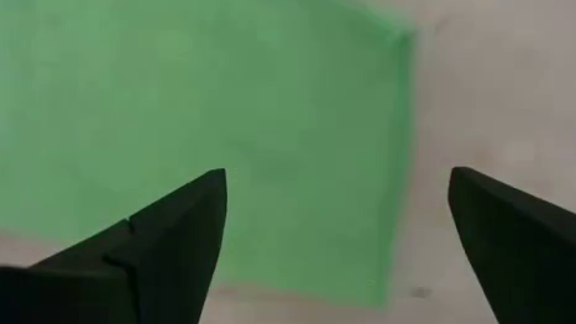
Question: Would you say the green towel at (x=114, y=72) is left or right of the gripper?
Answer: Left

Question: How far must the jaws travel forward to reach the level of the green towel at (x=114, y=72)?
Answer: 105 millimeters

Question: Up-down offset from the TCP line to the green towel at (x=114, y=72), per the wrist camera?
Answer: Up by 4 millimeters

